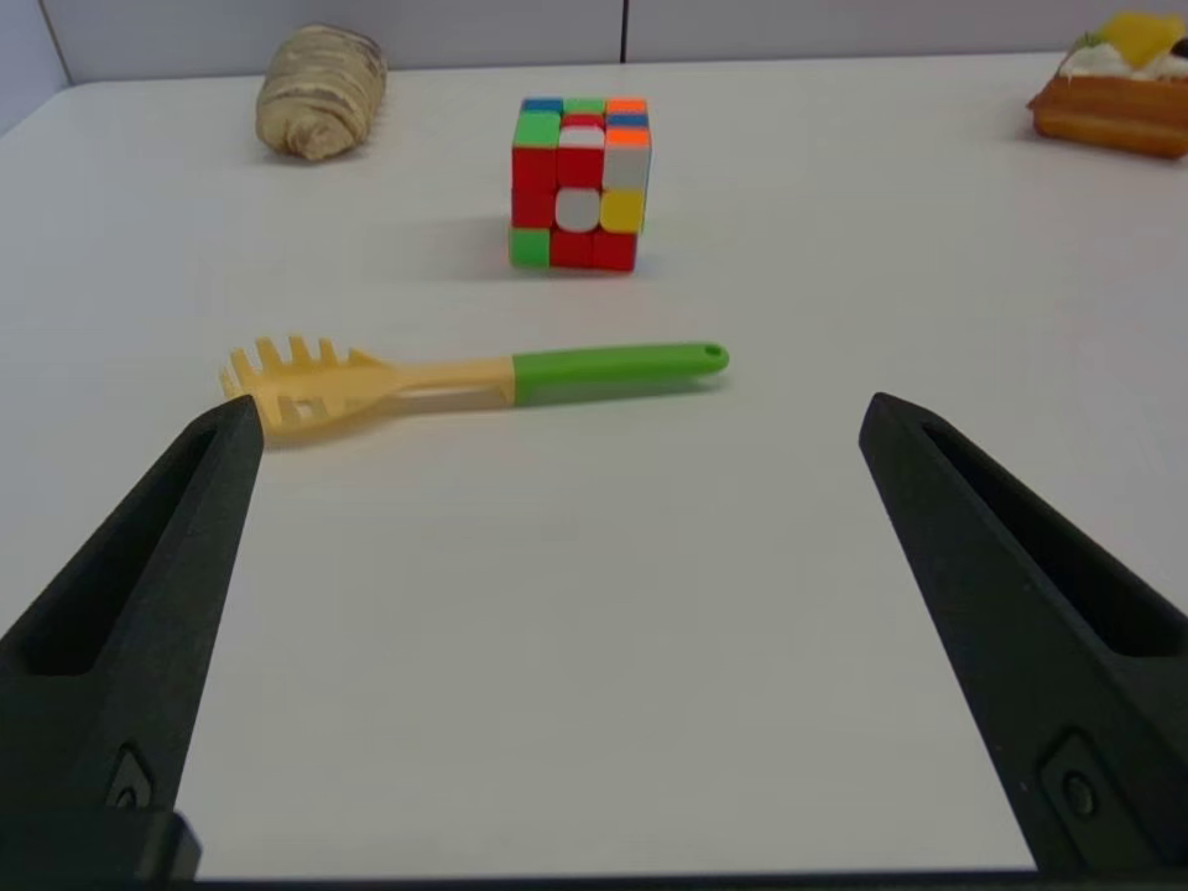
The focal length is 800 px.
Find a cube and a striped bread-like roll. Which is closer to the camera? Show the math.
Cube: pixel (579, 144), depth ~ 31.8 cm
Striped bread-like roll: pixel (321, 94), depth ~ 43.1 cm
Depths: 31.8 < 43.1
Closer: cube
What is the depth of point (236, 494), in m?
0.11
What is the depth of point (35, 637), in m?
0.08
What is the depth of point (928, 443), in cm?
10.4
